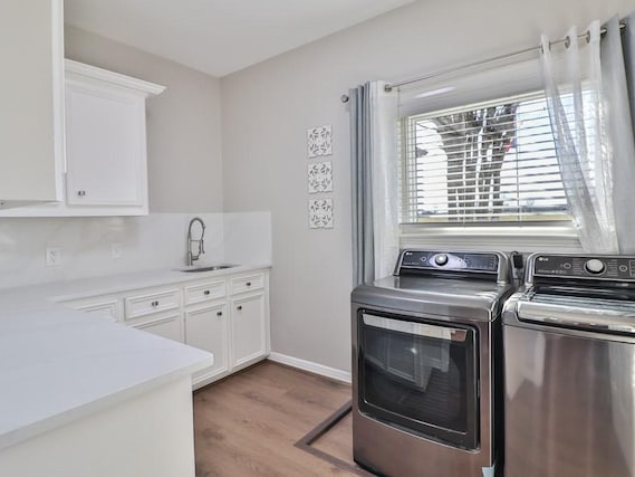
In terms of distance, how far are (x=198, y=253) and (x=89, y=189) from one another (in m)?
1.16

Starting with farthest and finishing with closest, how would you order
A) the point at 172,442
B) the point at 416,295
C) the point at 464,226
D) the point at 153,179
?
the point at 153,179, the point at 464,226, the point at 416,295, the point at 172,442

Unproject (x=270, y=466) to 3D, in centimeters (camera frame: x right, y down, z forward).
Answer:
(-24, 117, 194)

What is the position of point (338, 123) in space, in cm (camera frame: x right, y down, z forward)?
(16, -87, 285)

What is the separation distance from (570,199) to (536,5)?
109 centimetres

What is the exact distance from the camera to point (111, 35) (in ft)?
9.12

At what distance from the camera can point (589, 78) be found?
180cm

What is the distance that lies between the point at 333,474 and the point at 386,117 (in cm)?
209

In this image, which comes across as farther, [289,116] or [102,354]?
[289,116]

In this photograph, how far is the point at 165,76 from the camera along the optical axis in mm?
3190

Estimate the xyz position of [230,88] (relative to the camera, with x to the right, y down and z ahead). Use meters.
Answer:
(-0.82, -1.41, 3.57)

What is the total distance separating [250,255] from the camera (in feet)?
11.4

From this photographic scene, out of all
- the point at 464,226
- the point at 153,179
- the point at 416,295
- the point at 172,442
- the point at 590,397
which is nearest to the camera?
the point at 172,442

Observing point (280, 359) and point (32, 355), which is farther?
point (280, 359)

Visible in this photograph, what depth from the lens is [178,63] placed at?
327cm

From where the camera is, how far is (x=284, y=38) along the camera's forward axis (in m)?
2.92

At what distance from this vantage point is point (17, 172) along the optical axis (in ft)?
2.28

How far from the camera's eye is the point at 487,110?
2.29 metres

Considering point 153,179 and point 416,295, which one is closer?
point 416,295

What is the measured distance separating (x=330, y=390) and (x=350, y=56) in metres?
2.45

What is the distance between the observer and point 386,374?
1.83 metres

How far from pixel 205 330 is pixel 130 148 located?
141 cm

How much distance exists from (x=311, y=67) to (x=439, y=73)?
1.10m
